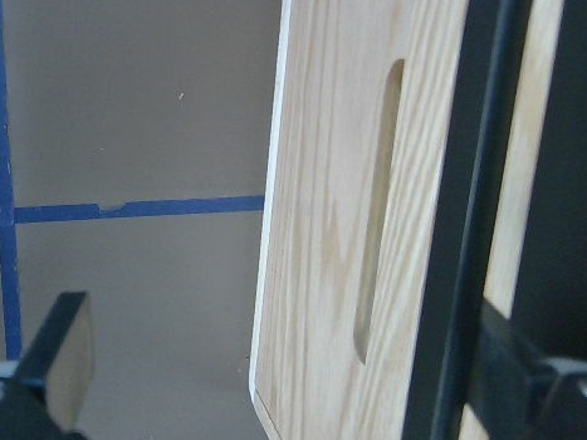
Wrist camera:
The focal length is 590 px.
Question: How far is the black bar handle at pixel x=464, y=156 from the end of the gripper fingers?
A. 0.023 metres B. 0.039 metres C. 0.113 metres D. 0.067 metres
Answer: D

